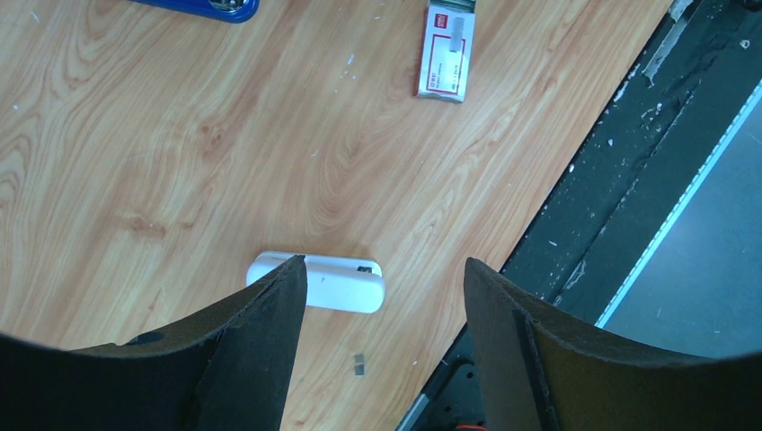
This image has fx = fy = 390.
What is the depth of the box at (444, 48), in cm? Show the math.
True size ≈ 3.8 cm
Opposite edges: (423, 46), (470, 52)
Apparent size = √((470 - 423)² + (52 - 46)²) = 47 px
Depth = focal length · true size / apparent size = 390 · 3.8 / 47 = 31.5 cm
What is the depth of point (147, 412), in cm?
5.4
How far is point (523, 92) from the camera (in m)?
0.334
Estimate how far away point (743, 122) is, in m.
0.371
